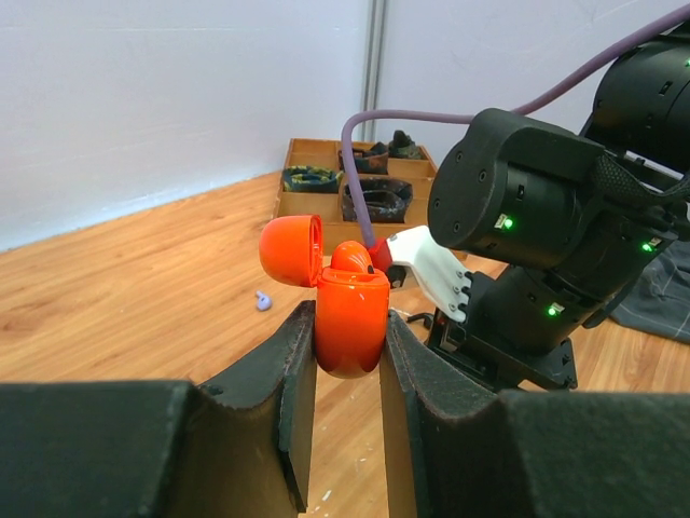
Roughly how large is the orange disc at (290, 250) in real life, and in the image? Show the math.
True size ≈ 1.9 cm
Edge pixels: (290, 216), (290, 284)
Size in pixels = 284 − 216 = 68 px
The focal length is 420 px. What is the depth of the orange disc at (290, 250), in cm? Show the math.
Depth = focal length × true size / size in pixels = 420 × 1.9 / 68 = 11.7 cm
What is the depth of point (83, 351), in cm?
38.8
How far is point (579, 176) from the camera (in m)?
0.193
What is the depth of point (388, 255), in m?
0.280
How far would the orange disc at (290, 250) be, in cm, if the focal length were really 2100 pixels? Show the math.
Depth = focal length × true size / size in pixels = 2100 × 1.9 / 68 = 58.7 cm
